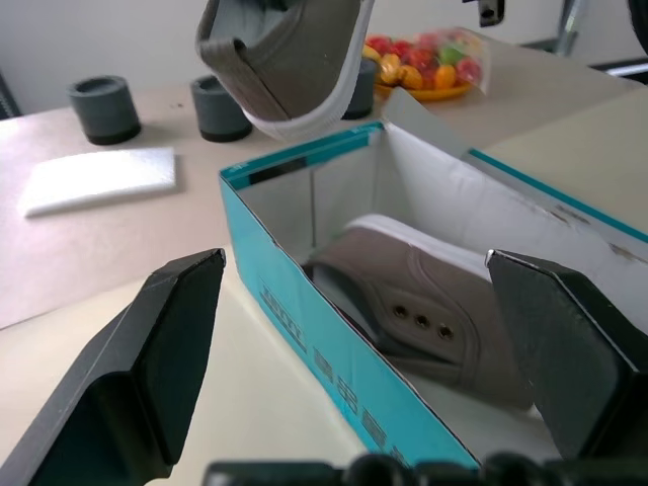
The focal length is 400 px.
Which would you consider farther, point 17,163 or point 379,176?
point 17,163

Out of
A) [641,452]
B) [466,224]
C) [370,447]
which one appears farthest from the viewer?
[466,224]

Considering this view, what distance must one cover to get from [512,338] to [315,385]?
0.527 ft

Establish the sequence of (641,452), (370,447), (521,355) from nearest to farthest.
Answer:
(641,452) → (521,355) → (370,447)

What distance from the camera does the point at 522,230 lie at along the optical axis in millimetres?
236

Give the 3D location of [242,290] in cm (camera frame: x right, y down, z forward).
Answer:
(-5.9, 3.3, 28.9)

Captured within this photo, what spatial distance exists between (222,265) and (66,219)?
0.330 m

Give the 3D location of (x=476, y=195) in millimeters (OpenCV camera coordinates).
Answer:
(99, -32, 257)

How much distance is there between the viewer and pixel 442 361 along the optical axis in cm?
19.9

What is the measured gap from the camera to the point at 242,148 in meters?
0.456

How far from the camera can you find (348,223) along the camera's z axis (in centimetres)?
32.4

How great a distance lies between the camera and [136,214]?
36.4cm

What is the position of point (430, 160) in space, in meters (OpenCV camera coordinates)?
(0.074, -0.059, 0.276)

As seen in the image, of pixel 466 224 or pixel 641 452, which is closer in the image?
pixel 641 452

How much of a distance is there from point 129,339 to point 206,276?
0.092ft

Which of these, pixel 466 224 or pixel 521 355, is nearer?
pixel 521 355

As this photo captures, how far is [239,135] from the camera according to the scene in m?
0.465

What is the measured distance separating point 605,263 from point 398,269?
4.10 inches

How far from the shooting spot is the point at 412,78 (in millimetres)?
537

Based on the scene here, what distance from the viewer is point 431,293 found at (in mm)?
205

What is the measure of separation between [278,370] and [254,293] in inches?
2.31

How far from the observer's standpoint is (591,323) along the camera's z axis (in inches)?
2.62

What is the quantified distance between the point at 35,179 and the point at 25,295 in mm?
167
